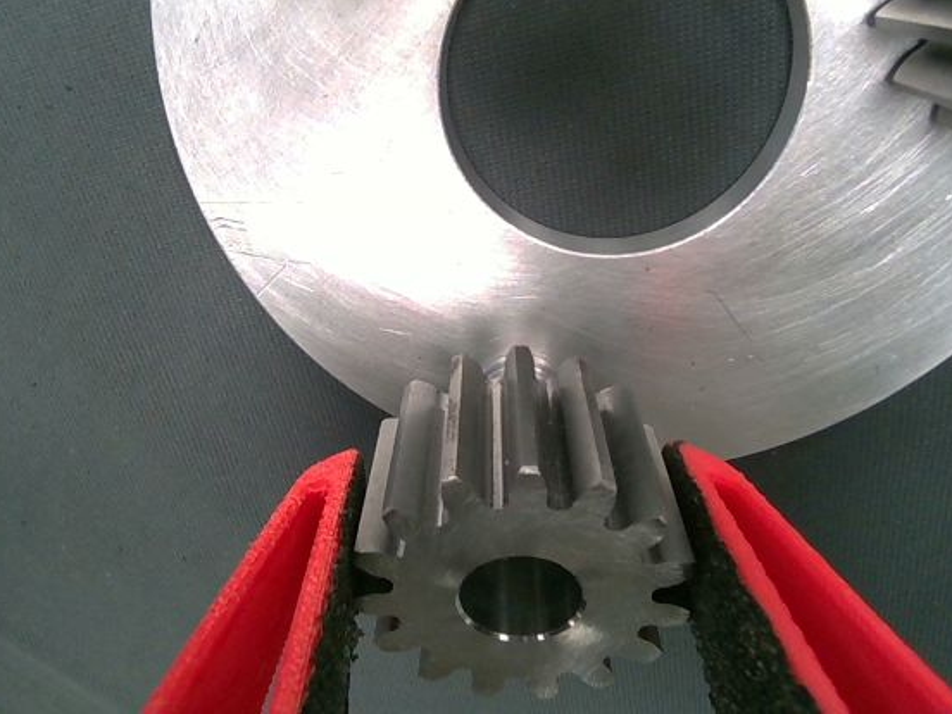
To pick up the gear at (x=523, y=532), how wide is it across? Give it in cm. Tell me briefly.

Just about 3.8 cm.

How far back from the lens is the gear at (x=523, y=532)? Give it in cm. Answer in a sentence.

That's 7.5 cm.

